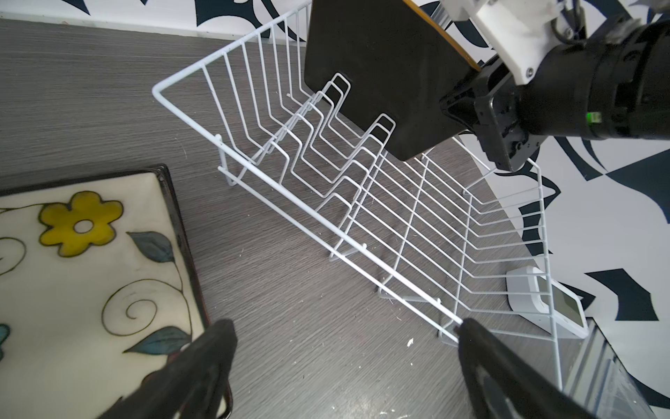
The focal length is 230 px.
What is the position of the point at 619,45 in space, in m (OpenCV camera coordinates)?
(0.151, -0.079, 0.128)

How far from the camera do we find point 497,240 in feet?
1.539

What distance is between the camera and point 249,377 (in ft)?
0.736

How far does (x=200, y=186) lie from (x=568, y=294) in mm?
612

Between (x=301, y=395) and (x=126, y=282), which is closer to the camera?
(x=126, y=282)

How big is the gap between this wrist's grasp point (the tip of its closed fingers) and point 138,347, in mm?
181

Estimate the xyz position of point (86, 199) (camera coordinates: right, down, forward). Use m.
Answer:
(-0.212, 0.000, 0.193)

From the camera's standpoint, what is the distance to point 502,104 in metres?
0.165

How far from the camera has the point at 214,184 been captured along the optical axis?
0.278 meters

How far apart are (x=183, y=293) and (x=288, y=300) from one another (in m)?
0.105

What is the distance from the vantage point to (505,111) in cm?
16.8

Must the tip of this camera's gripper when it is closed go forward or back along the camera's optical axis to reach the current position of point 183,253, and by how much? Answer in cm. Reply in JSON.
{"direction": "forward", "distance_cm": 10.9}

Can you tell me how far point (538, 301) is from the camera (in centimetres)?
37.6

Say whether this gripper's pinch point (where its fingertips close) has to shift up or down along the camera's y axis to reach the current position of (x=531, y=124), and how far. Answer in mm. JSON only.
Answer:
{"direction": "up", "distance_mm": 103}

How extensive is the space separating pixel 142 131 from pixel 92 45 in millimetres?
120

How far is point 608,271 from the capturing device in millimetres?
466

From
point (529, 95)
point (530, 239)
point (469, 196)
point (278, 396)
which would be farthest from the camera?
point (530, 239)

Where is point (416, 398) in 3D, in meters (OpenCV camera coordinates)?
(0.089, 0.225, 0.284)

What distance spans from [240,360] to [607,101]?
331 millimetres

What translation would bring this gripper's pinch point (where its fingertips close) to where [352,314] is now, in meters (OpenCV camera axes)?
(0.012, 0.081, 0.196)

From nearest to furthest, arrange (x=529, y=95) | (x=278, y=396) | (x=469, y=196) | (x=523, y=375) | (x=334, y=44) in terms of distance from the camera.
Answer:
(x=523, y=375), (x=529, y=95), (x=278, y=396), (x=334, y=44), (x=469, y=196)

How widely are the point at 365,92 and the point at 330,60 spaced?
0.187 ft

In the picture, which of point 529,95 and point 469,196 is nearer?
point 529,95

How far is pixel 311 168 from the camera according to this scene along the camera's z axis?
1.125 feet

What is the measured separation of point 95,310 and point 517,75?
34.1cm

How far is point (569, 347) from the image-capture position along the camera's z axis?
1.444 feet
